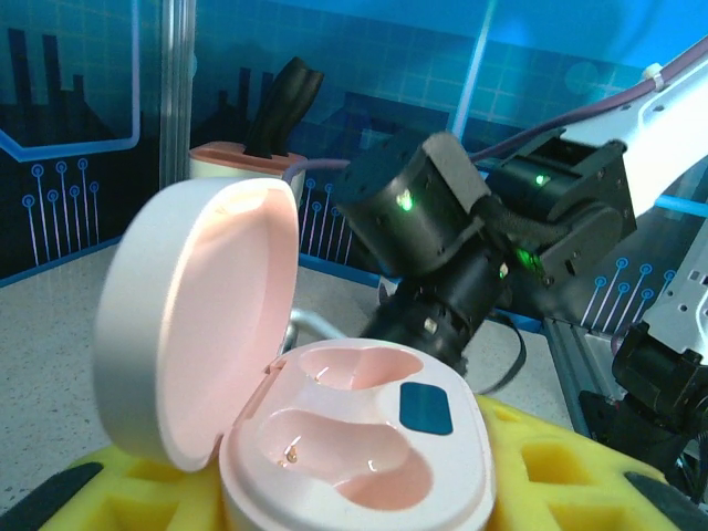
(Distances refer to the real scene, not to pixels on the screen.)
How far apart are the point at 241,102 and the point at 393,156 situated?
24.84 inches

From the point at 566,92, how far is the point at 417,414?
27.38 inches

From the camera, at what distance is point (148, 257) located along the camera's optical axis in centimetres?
4.6

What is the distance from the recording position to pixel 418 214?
0.214m

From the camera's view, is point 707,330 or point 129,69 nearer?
point 707,330

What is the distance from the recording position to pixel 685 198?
63.2cm

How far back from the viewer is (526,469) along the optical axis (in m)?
0.061

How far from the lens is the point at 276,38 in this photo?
71.1cm

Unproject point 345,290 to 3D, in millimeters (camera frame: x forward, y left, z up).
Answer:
(700, 13, -41)

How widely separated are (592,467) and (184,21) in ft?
2.808

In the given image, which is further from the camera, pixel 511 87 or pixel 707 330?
pixel 511 87

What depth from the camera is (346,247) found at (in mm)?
800

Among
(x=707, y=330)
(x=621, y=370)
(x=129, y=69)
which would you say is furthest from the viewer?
(x=129, y=69)

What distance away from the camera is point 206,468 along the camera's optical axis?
0.201 ft

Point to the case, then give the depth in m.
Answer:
(354, 443), 0.063 m

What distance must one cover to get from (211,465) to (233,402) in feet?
0.036

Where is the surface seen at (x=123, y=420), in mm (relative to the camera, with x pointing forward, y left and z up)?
(48, 26, -17)

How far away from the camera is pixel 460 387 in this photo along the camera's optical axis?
0.079 m
